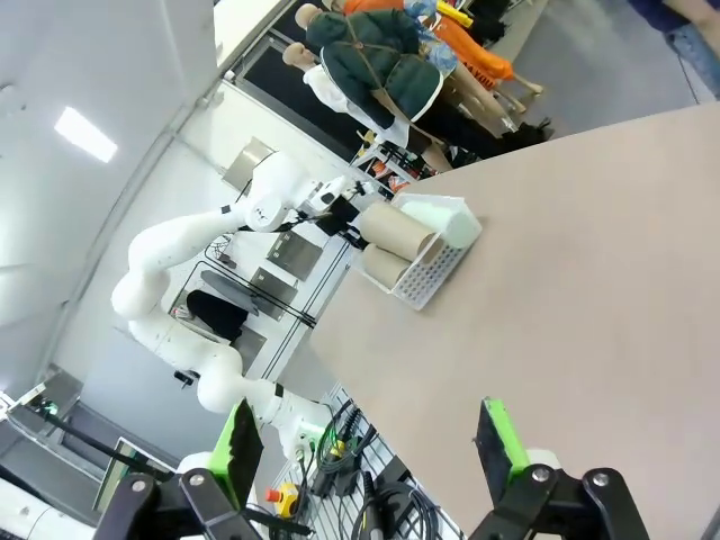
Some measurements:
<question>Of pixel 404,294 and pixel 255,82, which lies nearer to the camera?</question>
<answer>pixel 404,294</answer>
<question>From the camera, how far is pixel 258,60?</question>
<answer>3.88 m</answer>
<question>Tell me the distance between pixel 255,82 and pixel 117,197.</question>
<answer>1.88 m</answer>
